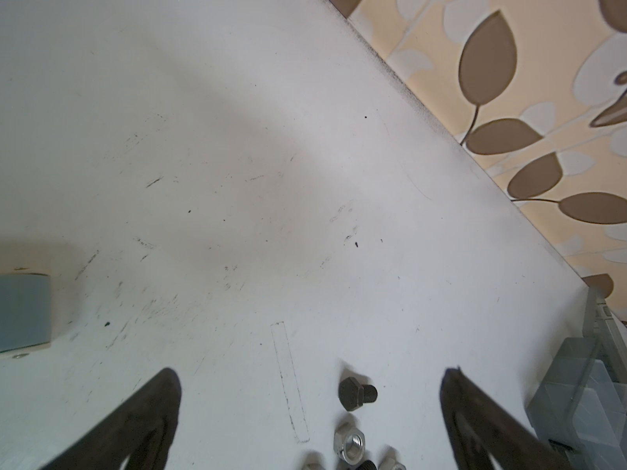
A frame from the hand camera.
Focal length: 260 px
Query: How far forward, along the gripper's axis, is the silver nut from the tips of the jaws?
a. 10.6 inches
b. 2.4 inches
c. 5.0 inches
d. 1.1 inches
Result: b.
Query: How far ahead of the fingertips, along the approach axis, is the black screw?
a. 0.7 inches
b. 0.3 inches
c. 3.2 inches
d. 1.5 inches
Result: c.
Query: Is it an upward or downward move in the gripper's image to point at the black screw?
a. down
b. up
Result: a.
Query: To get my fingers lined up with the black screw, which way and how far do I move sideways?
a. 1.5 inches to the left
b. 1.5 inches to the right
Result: b.
